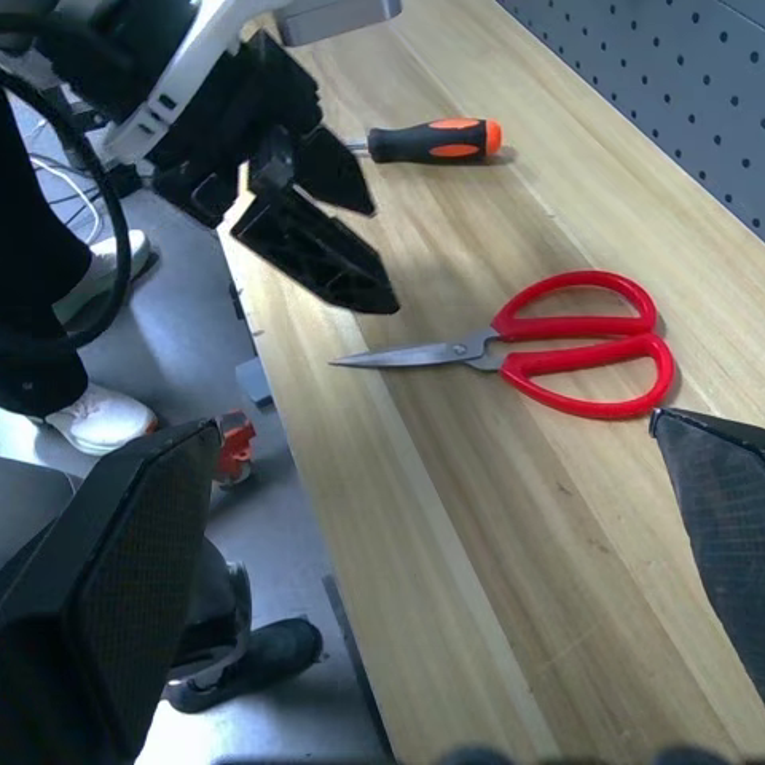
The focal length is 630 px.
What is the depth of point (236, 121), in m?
0.214
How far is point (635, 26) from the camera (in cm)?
40.3
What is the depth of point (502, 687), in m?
0.231
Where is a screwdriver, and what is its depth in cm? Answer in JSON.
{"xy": [461, 139], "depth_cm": 39.9}
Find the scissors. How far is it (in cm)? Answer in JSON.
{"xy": [635, 341], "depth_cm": 31.1}
